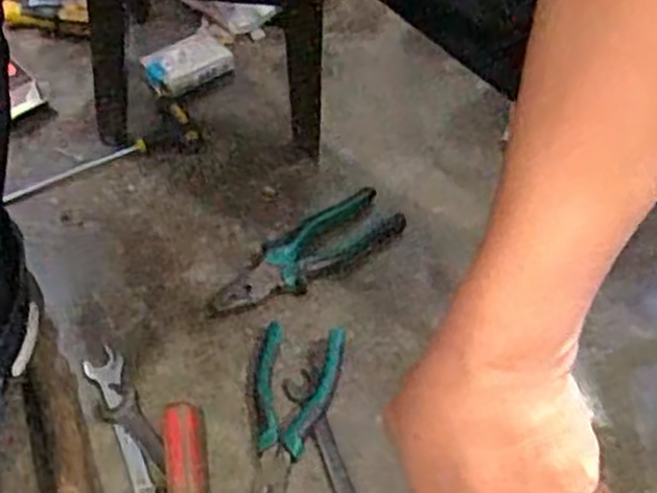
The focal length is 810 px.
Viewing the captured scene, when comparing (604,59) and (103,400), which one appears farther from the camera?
(103,400)

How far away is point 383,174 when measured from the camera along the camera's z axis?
0.804 m

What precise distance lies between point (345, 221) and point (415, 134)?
0.158 metres

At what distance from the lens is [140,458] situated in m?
0.606

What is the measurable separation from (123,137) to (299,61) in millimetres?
198

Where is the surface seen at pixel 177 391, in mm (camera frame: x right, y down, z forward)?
(-119, 114, 637)

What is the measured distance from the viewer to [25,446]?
23.94 inches

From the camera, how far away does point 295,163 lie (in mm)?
780

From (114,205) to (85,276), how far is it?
0.274 ft

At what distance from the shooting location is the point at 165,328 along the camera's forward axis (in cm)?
66.8

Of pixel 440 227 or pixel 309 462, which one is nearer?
pixel 309 462

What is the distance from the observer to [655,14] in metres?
0.296

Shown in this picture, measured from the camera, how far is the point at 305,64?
2.343 feet

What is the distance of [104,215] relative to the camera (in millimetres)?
748

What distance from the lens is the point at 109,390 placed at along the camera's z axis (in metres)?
0.636

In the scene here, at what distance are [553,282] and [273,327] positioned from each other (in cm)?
36.1

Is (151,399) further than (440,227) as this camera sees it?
No

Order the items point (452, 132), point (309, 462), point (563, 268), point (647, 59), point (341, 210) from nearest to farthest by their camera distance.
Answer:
point (647, 59), point (563, 268), point (309, 462), point (341, 210), point (452, 132)

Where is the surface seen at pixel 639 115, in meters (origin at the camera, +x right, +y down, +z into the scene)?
(0.118, -0.050, 0.310)

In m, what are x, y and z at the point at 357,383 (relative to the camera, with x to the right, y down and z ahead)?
(0.024, 0.111, 0.658)

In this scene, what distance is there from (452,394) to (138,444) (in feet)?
1.094

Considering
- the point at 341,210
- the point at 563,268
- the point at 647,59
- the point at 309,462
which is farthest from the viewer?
the point at 341,210
